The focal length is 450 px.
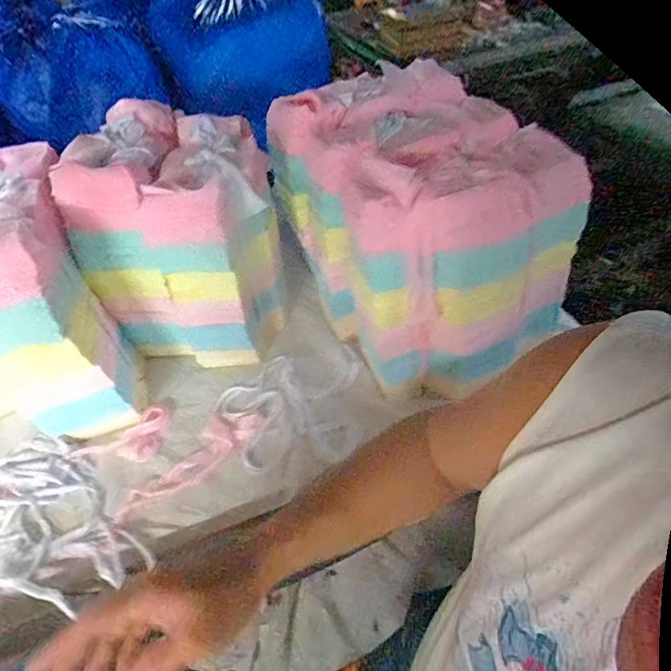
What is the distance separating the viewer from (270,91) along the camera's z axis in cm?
97.6

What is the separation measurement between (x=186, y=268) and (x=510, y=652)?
566 millimetres

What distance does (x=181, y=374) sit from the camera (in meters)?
0.79

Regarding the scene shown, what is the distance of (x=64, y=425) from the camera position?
668 millimetres

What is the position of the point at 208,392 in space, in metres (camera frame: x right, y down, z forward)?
(-0.210, 0.095, 0.745)

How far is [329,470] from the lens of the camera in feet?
2.05

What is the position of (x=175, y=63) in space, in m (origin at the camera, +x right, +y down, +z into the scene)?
(-0.394, -0.669, 1.112)

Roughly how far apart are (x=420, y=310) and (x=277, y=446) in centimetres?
28.6

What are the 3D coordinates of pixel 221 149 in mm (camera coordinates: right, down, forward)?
(-161, -262, 636)

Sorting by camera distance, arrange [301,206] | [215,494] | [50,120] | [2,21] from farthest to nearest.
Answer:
[2,21]
[50,120]
[301,206]
[215,494]

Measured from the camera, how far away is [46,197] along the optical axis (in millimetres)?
596

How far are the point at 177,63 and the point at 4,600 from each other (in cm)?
112.3

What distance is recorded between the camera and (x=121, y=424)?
69.7 cm

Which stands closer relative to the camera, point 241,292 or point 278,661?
point 241,292

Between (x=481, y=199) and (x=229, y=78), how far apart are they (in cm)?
81.5

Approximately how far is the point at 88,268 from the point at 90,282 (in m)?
0.03

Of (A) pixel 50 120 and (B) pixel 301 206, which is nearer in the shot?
(B) pixel 301 206

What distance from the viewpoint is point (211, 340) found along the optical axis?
0.75 meters

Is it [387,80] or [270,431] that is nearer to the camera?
[270,431]

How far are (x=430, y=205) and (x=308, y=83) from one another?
52.7 cm

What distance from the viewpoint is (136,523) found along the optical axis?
59.9 centimetres

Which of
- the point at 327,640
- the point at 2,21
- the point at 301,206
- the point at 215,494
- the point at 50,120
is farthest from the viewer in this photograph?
the point at 2,21

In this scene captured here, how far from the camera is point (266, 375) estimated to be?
74.7cm
